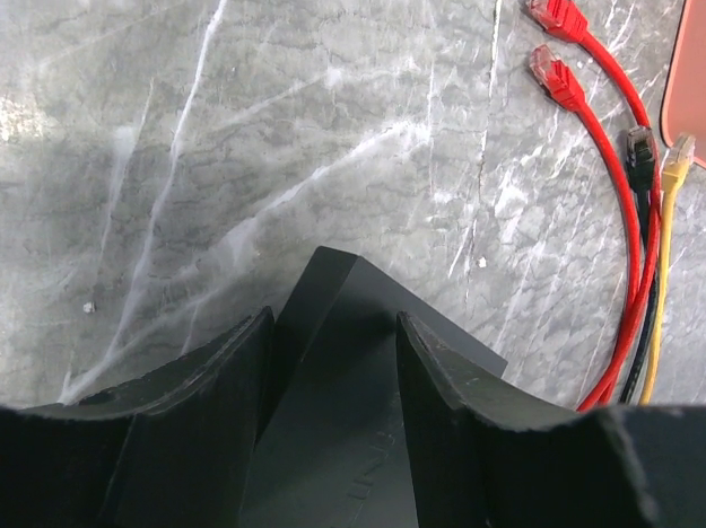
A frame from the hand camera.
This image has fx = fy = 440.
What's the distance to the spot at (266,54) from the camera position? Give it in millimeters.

Approximately 139 millimeters.

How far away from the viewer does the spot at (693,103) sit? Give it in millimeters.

Approximately 280 millimeters.

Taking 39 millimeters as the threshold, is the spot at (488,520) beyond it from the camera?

Yes.

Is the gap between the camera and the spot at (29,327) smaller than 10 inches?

Yes.

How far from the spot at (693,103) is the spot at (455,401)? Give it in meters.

Approximately 0.311 meters.

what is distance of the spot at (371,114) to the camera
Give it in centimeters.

Approximately 16.5 centimeters.

